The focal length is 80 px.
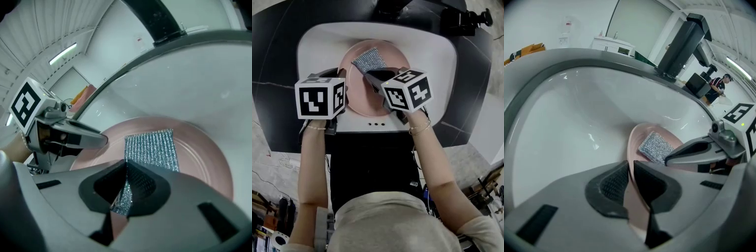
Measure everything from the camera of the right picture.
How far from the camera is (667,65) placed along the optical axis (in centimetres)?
13.5

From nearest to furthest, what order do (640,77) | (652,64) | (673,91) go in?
(640,77), (673,91), (652,64)

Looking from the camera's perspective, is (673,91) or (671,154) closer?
(671,154)

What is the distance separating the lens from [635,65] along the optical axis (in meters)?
0.115

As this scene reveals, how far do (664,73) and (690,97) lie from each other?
0.119 m

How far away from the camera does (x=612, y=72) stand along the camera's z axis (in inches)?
3.96

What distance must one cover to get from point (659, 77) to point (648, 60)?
7.247 feet

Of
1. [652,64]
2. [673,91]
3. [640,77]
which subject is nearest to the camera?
[640,77]

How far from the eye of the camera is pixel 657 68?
0.157 metres

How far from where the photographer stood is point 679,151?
0.422ft

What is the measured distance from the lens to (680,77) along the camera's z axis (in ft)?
9.093

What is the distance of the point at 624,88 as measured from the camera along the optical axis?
0.126 metres

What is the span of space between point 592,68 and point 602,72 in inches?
0.64

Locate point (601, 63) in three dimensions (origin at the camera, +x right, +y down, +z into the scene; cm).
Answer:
(-4.0, -8.8, 8.6)

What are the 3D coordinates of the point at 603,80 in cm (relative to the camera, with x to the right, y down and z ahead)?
(-4.1, -7.0, 10.4)

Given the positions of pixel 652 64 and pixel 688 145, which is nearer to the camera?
pixel 688 145

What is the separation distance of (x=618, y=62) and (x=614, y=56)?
42 millimetres

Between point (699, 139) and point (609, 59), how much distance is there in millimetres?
223

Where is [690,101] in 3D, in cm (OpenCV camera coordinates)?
(19.5, -7.9, 20.2)

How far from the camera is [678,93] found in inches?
6.73

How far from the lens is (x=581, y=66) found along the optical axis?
0.253 feet

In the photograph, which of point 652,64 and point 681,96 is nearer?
point 681,96

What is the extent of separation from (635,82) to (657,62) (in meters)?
3.131
